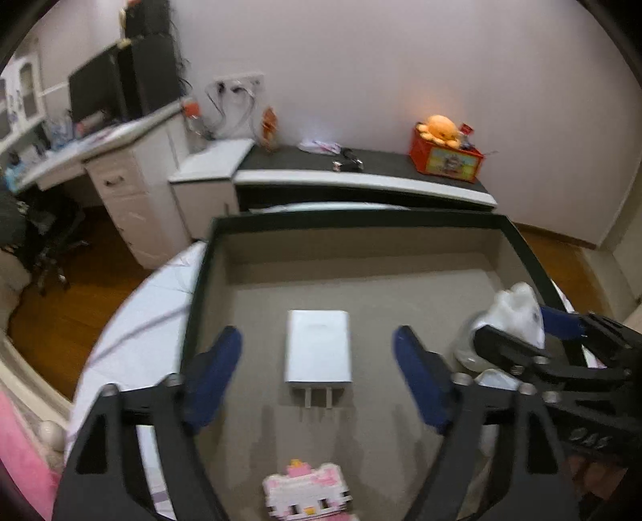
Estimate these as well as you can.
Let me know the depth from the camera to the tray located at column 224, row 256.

The estimated depth of the tray located at column 224, row 256 from the camera is 0.192 metres.

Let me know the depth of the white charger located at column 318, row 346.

The estimated depth of the white charger located at column 318, row 346 from the camera is 0.145 metres.

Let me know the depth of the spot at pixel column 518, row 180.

The estimated depth of the spot at pixel column 518, row 180 from the camera is 1.126 metres.

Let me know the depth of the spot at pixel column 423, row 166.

The estimated depth of the spot at pixel column 423, row 166 from the camera is 0.972 metres.

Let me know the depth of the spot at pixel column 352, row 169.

The estimated depth of the spot at pixel column 352, row 169 from the camera is 0.953 metres.

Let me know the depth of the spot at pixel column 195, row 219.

The estimated depth of the spot at pixel column 195, row 219 from the camera is 1.051 metres.

